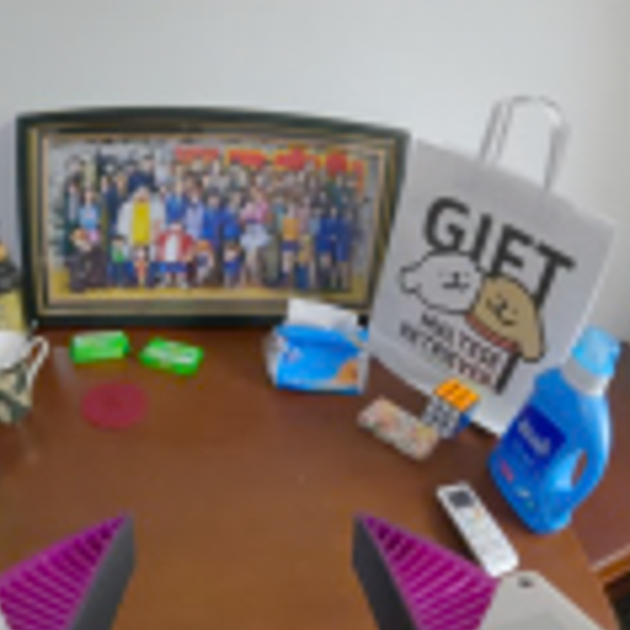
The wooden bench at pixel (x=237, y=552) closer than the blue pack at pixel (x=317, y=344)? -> yes
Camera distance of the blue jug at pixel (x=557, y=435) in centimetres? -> 47.6
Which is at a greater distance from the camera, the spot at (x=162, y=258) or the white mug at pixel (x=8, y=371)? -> spot at (x=162, y=258)
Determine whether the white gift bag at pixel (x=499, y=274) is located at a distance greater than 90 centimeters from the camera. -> no
